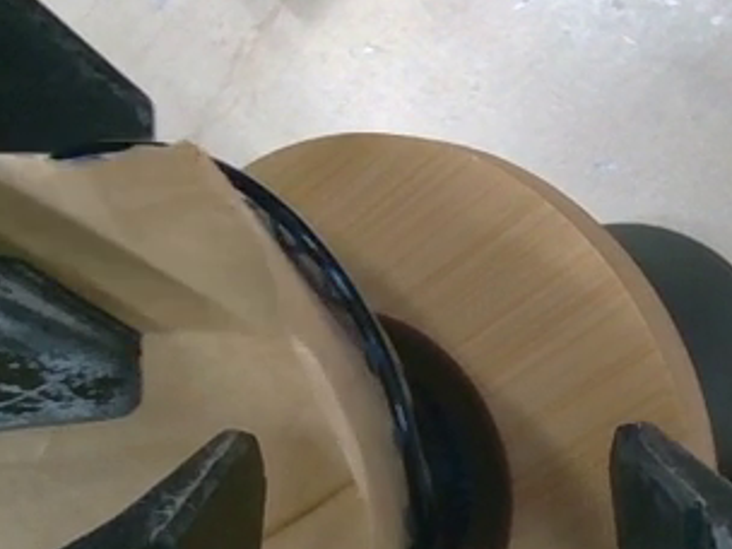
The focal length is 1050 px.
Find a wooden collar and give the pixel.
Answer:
(526, 326)

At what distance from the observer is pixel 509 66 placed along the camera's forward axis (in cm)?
31.9

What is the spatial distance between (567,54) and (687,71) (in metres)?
0.037

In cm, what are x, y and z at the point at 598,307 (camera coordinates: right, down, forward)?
(3.5, 0.5, 15.6)

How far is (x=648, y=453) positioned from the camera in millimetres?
122

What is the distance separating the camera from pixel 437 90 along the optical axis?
33.5cm

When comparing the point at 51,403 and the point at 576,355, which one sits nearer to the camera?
the point at 51,403

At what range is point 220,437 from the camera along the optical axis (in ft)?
0.448

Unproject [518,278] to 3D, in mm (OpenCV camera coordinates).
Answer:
(24, 1, 162)

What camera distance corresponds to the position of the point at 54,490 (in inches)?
5.70

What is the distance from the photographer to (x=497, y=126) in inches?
12.73

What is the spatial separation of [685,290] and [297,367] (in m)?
0.176

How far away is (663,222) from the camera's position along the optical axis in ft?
0.966

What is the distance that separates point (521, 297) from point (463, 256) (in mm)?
12

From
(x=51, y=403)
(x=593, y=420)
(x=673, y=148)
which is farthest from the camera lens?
(x=673, y=148)

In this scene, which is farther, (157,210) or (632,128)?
(632,128)

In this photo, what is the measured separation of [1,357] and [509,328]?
7.5 centimetres

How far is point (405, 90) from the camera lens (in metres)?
0.341
